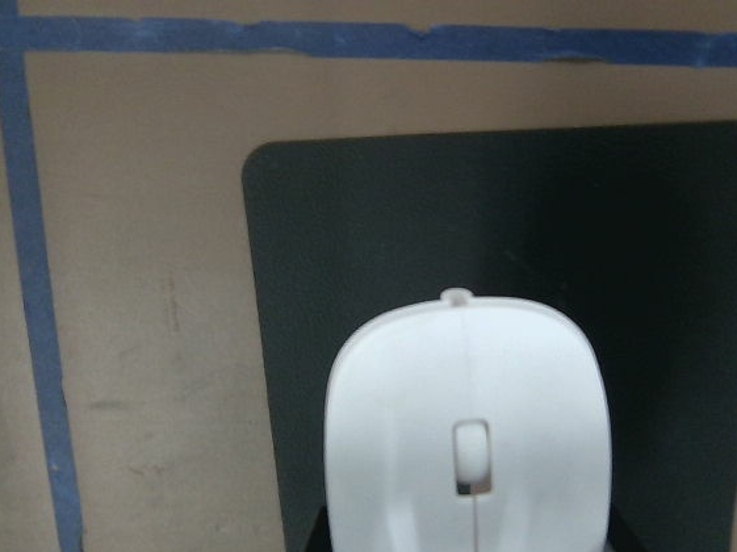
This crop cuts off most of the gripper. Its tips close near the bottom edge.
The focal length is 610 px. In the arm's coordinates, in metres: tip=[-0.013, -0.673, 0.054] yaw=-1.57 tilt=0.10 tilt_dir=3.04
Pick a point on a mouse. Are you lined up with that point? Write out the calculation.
Mouse: at (467, 440)
Going straight down, the gripper lands at: (465, 539)
Error right in the image ≈ -0.002 m
Error up in the image ≈ 0.038 m
Image right, in the arm's axes = (cos(yaw), sin(yaw)) = (cos(-1.57), sin(-1.57)) = (0.001, -1.000)
Image up, in the arm's axes = (-sin(yaw), cos(yaw)) = (1.000, 0.001)
Move = error right * image right + error up * image up = -0.002 * (0.001, -1.000) + 0.038 * (1.000, 0.001) = (0.038, 0.002) m
New position = tip + move = (-0.013, -0.673) + (0.038, 0.002) = (0.025, -0.671) m
Distance to move = sqrt(0.038^2 + 0.002^2) = 0.038 m
Lined up (within 0.02 m)? 0.038 >= 0.02, so no
